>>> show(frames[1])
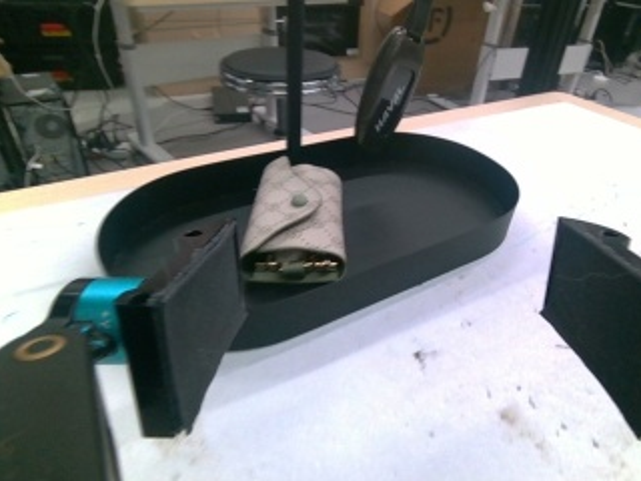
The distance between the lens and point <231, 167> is thirty-three centimetres.
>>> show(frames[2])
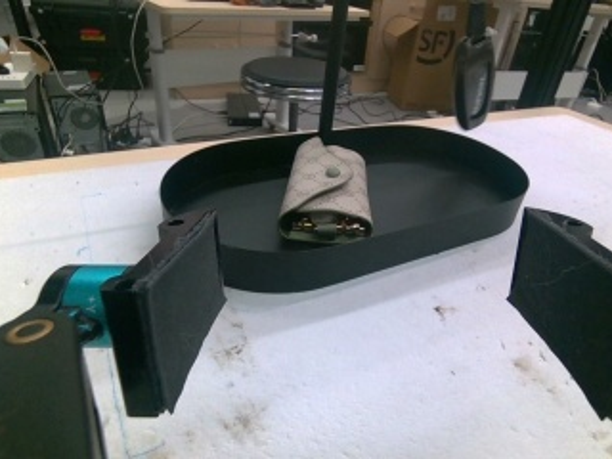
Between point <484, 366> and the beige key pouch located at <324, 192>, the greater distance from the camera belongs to the beige key pouch located at <324, 192>.
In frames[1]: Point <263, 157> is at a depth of thirty-four centimetres.
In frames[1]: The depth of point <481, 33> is two hundred forty-three centimetres.
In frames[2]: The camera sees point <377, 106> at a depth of two hundred sixty-six centimetres.
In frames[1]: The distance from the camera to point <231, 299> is ten centimetres.
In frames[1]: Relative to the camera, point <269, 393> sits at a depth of twenty-one centimetres.
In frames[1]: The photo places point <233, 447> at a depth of nineteen centimetres.
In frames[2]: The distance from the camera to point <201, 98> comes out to two hundred forty-one centimetres.
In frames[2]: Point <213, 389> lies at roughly nineteen centimetres from the camera.
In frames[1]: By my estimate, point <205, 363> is nine centimetres from the camera.
